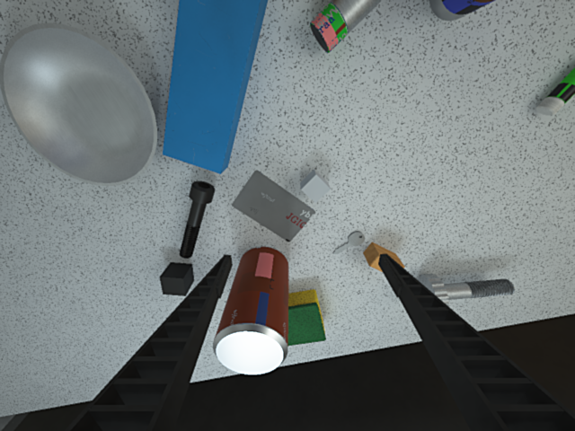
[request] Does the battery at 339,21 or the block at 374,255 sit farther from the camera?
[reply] the block
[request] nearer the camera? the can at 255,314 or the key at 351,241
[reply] the can
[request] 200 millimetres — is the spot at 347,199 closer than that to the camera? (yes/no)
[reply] no
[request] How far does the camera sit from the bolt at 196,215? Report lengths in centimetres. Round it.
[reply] 25 centimetres
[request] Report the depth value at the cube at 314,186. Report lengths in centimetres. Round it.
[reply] 23 centimetres
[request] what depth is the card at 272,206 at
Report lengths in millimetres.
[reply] 268 millimetres
